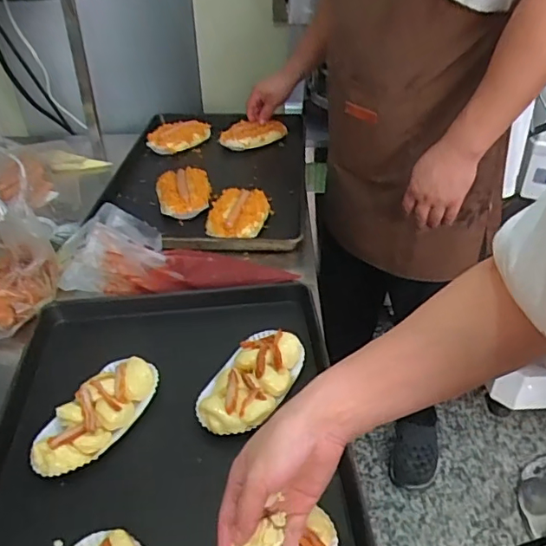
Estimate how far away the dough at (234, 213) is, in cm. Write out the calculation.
Edges: (208, 213), (270, 213)
True size ~ 11.8 cm
Size in the image = 270 - 208 = 62 px
Focal length ~ 530 px
Depth = focal length * true size / size in the image = 530 * 11.8 / 62 = 100.9 cm
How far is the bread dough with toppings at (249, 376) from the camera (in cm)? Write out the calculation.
Edges: (293, 333), (212, 433)
True size ~ 16.2 cm
Size in the image = sqrt((293 - 212)**2 + (433 - 333)**2) = 129 px
Depth = focal length * true size / size in the image = 530 * 16.2 / 129 = 66.6 cm
